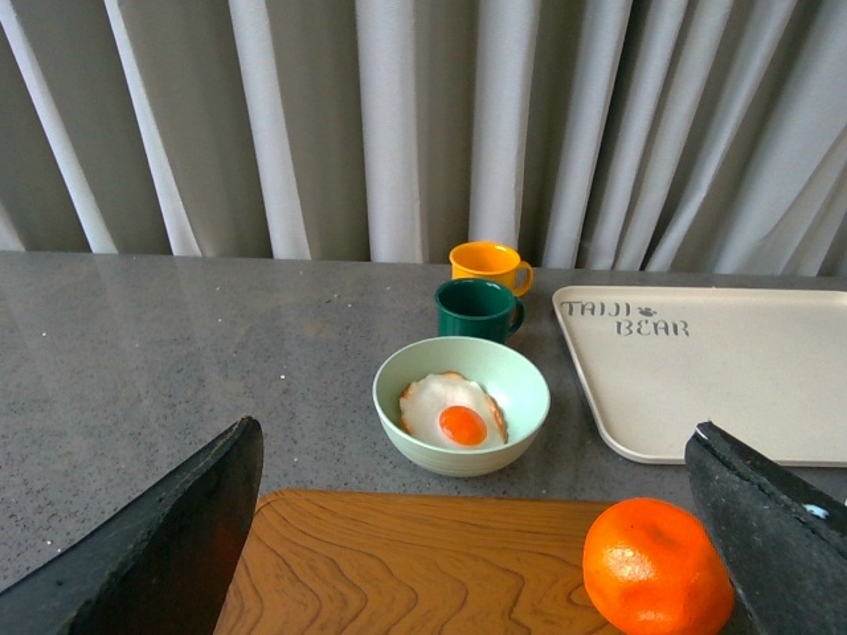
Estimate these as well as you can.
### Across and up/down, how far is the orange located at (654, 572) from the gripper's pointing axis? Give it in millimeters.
Aligning the claw with the orange located at (654, 572) in the gripper frame takes 106 mm to the right and 166 mm down.

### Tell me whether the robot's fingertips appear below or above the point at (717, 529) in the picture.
In the picture, the robot's fingertips are above the point at (717, 529).

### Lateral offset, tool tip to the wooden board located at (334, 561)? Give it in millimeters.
62 mm to the left to line up with the wooden board located at (334, 561).

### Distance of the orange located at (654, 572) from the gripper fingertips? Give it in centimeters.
Around 21.5 cm to the orange located at (654, 572).

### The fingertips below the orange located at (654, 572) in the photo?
No.

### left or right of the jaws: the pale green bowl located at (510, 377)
Hmm, right.

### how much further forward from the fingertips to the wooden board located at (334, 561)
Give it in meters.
Estimated 0.128 m.

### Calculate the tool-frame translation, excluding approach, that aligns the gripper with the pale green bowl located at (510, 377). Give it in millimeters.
Aligning the claw with the pale green bowl located at (510, 377) in gripper coordinates takes 64 mm to the right and 185 mm down.

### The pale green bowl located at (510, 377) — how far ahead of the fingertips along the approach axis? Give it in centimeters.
27.7 cm in the pointing direction.

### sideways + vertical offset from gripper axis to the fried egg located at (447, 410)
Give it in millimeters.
The in-plane displacement from the gripper axis to the fried egg located at (447, 410) amounts to 11 mm to the right and 193 mm down.

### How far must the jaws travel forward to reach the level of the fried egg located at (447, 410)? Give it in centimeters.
24.4 cm more.

